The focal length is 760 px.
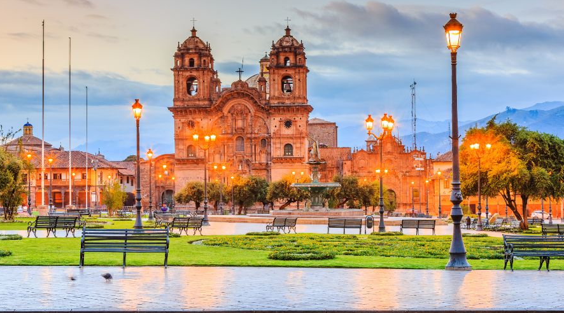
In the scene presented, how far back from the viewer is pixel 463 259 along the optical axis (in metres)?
15.5

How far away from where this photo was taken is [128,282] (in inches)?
520

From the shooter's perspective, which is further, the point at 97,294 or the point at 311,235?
the point at 311,235

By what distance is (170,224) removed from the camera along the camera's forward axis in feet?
98.7

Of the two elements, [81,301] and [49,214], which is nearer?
[81,301]

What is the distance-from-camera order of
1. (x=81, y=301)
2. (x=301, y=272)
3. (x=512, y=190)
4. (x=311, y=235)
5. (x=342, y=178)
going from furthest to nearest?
(x=342, y=178)
(x=512, y=190)
(x=311, y=235)
(x=301, y=272)
(x=81, y=301)

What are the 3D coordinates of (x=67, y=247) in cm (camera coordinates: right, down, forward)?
(-615, 260, 2169)

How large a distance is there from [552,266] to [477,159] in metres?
23.5

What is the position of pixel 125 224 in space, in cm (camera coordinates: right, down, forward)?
(-855, 373, 4132)

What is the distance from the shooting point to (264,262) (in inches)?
671

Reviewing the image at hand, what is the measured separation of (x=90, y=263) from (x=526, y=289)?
9.07m

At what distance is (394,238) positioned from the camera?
89.7ft

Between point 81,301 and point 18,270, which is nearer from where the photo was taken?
point 81,301

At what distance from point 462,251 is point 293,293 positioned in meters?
5.11

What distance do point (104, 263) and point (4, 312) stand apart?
6454 mm

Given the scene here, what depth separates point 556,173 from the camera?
125 feet

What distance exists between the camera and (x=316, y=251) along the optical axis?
1979 centimetres

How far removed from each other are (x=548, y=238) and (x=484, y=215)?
185 ft

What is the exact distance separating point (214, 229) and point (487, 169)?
14.3 meters

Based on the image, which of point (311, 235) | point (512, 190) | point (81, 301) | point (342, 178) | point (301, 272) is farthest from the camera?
point (342, 178)

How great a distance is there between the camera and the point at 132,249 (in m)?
15.8

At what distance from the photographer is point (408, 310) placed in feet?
33.2

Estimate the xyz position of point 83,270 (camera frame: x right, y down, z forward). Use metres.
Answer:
(-3.93, 2.26, 14.99)
